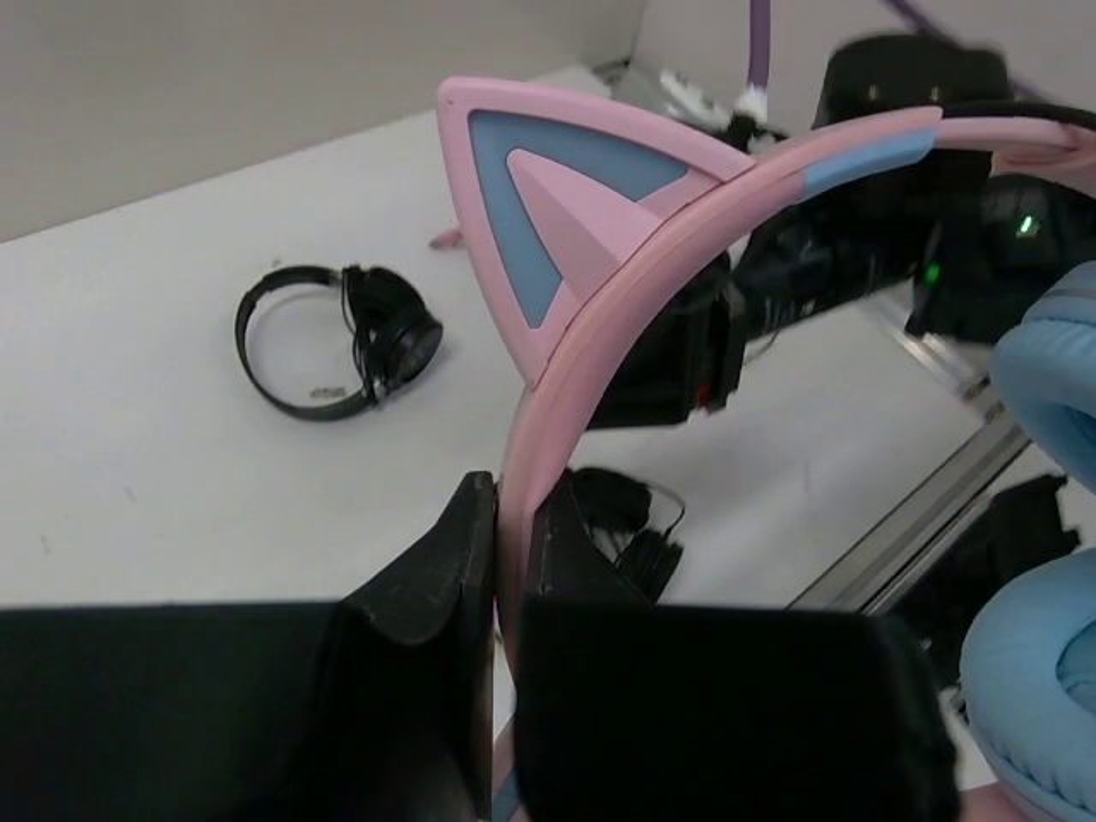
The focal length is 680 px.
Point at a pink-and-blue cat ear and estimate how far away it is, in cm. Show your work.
Location: (565, 178)
Endpoints: (447, 81), (627, 259)
Size in the image = √((627 - 447)² + (259 - 81)²) = 253 px
Actual size ≈ 3.9 cm
Distance = focal length × actual size / size in the image = 680 × 3.9 / 253 = 10.5 cm
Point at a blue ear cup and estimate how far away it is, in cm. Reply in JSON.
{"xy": [1030, 649], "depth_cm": 15.4}
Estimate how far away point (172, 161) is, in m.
0.67
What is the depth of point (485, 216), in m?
0.11
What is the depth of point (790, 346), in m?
0.72
